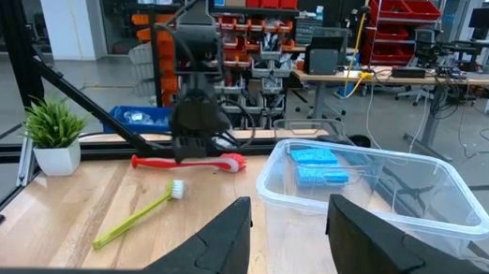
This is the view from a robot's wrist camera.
Aligning the TCP with the bin near x=408, y=187 requires a shift to the right.
Only counting the approach direction, the bin near x=408, y=187 is forward of the fingertip plane by 33.1 centimeters.
